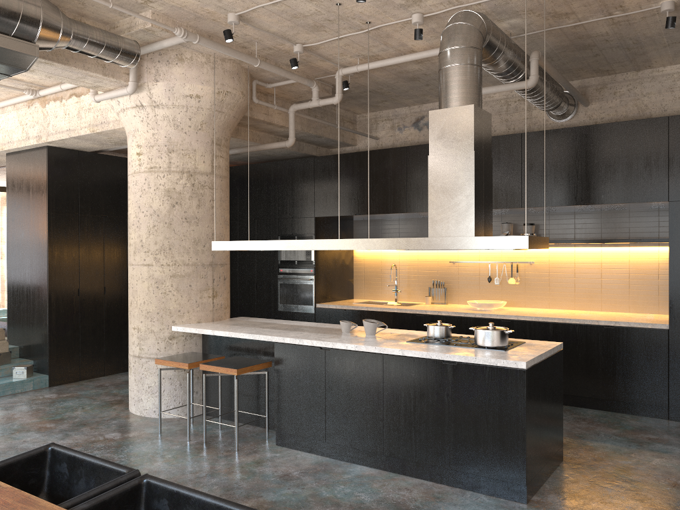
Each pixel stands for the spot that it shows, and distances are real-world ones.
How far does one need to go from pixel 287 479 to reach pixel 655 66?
19.8ft

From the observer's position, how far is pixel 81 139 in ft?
22.9

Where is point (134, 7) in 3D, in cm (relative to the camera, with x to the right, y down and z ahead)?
(-177, -213, 508)

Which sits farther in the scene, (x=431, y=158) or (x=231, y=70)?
(x=231, y=70)

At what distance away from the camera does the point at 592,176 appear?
6235mm

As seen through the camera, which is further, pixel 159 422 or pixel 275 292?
pixel 275 292

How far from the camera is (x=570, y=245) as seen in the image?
24.0 ft

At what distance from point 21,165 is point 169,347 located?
362cm

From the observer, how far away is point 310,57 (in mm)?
6396

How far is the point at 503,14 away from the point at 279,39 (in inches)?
84.4

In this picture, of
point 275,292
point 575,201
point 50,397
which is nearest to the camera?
point 575,201

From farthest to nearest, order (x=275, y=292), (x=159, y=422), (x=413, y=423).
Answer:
1. (x=275, y=292)
2. (x=159, y=422)
3. (x=413, y=423)

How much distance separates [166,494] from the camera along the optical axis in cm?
240

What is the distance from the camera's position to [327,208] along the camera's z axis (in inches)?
321

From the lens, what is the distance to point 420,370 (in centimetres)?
433

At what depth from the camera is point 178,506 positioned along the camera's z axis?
7.72ft

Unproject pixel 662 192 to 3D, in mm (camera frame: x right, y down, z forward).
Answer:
(3213, -625, 5868)

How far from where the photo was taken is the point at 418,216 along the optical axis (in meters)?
8.12

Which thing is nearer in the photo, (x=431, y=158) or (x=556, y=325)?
(x=431, y=158)

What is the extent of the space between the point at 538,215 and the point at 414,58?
2.79 m

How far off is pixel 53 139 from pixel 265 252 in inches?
126

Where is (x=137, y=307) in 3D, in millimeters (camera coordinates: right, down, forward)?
(-2088, 545, 6081)

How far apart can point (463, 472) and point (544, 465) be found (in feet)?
2.02
